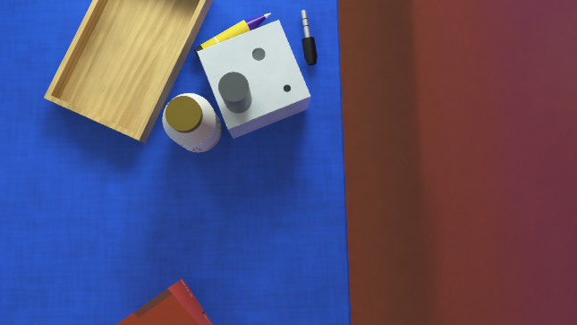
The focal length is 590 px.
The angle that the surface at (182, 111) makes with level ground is 0 degrees.
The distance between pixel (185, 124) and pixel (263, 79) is 85 millimetres.
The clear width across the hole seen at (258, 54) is 12 millimetres.
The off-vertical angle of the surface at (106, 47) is 90 degrees.
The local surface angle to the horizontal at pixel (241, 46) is 0 degrees.
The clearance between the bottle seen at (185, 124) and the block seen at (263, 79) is 6 millimetres.
